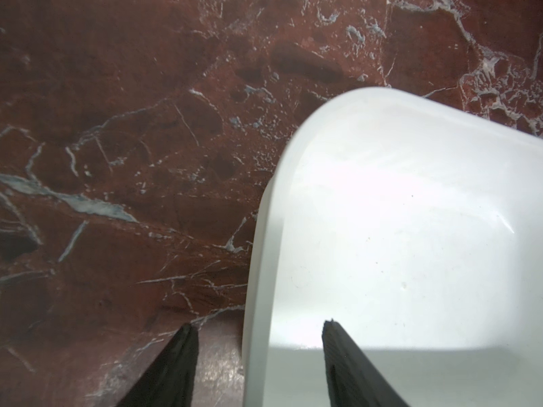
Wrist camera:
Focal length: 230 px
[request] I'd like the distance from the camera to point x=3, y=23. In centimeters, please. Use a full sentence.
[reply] From where the picture was taken, point x=3, y=23 is about 11 centimeters away.
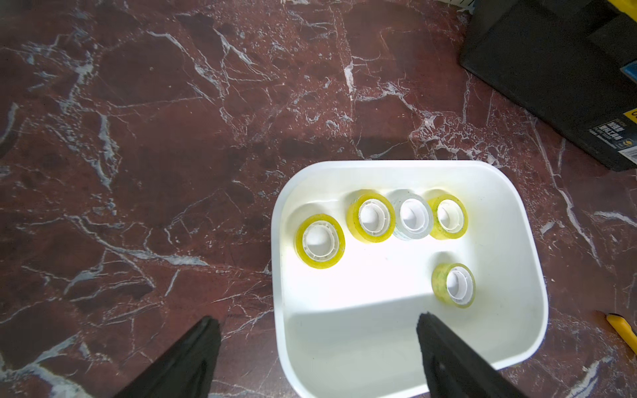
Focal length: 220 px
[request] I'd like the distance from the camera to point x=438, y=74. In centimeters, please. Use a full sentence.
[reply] From where the picture was taken, point x=438, y=74 is about 32 centimeters away.
